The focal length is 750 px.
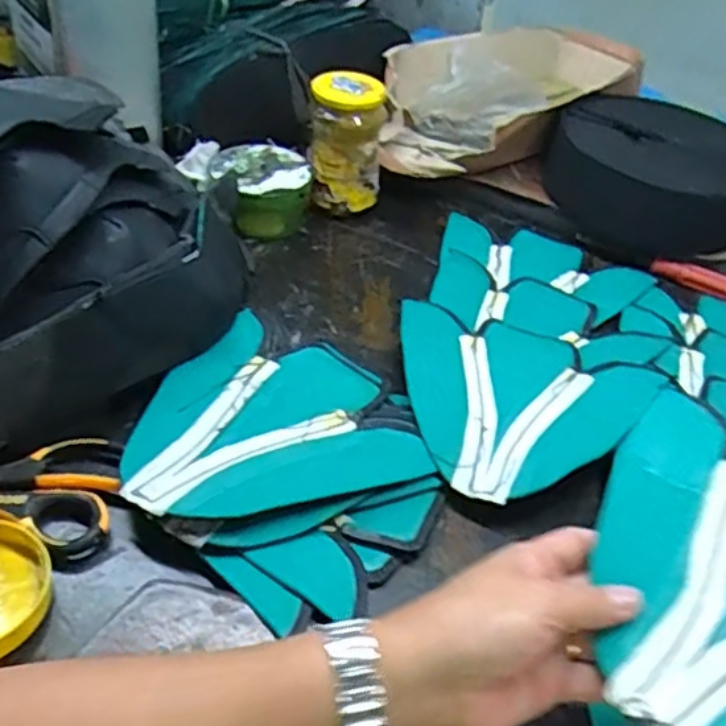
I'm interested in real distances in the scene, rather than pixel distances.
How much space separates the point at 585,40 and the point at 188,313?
675 millimetres

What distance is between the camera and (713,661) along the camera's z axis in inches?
13.22

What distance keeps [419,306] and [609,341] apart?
0.566 feet

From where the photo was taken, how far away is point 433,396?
561mm

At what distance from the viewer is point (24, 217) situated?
494 mm

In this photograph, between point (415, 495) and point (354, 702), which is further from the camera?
point (415, 495)

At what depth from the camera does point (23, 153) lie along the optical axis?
50.2cm

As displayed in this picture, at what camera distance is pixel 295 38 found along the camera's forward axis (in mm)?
819

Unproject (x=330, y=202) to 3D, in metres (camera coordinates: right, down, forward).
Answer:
(-0.033, -0.163, 0.768)

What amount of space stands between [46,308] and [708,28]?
53.31 inches

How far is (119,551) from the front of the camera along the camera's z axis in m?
0.479

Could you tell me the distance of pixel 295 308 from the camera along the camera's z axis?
0.671 meters

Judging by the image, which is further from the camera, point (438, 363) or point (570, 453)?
point (438, 363)

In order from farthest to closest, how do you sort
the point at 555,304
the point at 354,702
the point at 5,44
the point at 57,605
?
the point at 5,44
the point at 555,304
the point at 57,605
the point at 354,702

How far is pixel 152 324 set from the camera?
0.537 meters

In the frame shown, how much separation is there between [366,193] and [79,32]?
305 mm

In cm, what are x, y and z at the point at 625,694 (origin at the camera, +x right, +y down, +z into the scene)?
(11.5, 14.6, 33.2)

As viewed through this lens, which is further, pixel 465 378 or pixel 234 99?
pixel 234 99

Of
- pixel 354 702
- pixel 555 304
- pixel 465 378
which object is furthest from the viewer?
pixel 555 304

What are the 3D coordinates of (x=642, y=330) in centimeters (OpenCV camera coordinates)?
(25.2, -2.9, 68.0)

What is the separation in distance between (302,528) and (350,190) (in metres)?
0.397

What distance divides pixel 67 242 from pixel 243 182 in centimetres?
22.7

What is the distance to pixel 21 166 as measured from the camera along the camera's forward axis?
0.499 m
